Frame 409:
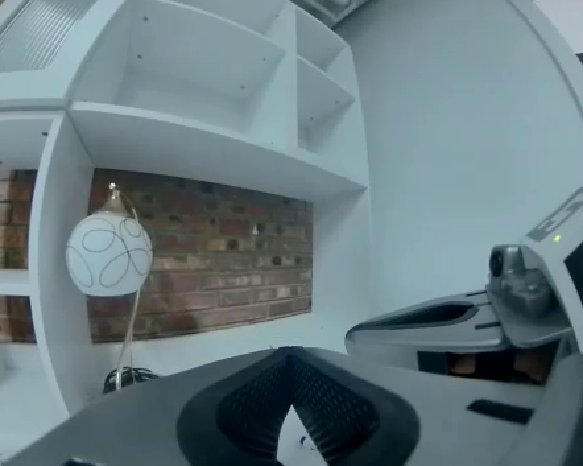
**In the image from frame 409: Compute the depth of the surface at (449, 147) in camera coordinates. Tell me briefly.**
602 millimetres.

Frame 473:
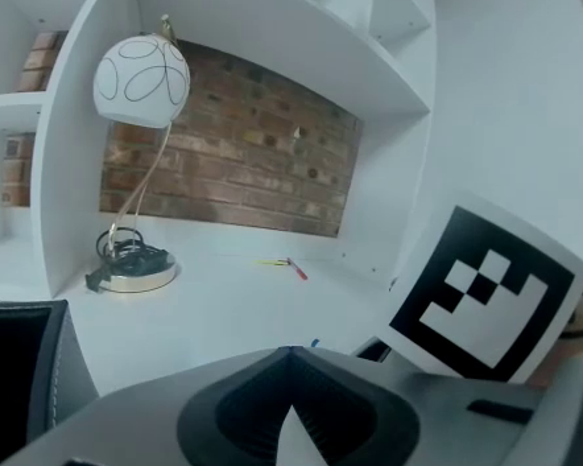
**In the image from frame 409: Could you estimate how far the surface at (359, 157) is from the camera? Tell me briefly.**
Depth: 594 millimetres.

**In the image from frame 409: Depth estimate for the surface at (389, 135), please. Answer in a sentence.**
It's about 757 millimetres away.

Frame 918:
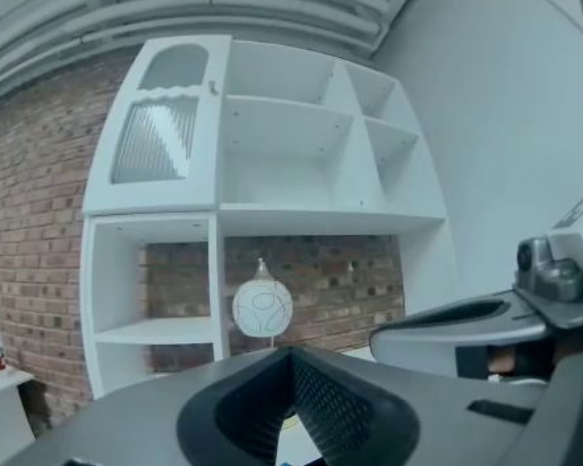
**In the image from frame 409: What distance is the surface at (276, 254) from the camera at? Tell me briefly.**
Roughly 719 millimetres.

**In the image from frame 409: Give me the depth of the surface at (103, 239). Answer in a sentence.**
I'd estimate 198 millimetres.

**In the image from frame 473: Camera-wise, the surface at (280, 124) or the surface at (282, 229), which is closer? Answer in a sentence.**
The surface at (280, 124) sits closer.

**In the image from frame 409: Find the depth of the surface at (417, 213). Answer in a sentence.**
The surface at (417, 213) sits about 646 millimetres away.

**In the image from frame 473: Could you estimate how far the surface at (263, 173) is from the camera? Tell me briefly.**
Approximately 576 millimetres.

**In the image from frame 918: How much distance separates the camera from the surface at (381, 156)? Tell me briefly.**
Estimated at 772 millimetres.

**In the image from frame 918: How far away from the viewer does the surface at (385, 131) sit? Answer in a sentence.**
The depth is 620 millimetres.

